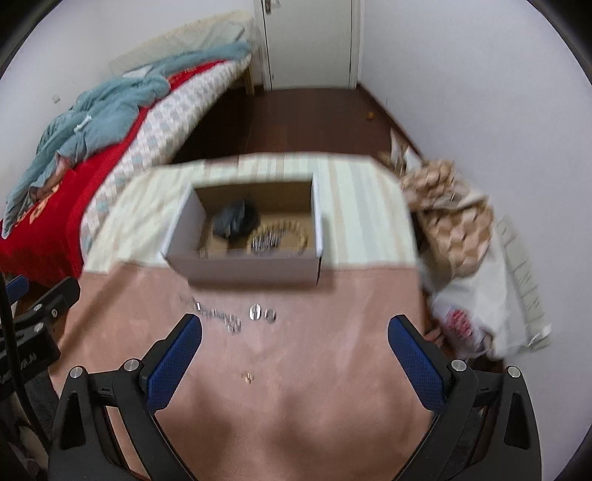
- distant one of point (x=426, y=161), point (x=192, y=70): point (x=192, y=70)
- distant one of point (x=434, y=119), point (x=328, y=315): point (x=434, y=119)
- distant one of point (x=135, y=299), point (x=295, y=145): point (x=295, y=145)
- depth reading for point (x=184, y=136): 61.9 centimetres
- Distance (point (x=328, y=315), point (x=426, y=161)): 89.9 centimetres
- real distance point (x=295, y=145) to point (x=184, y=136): 75.0 centimetres
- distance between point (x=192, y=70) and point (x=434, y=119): 146.9 centimetres
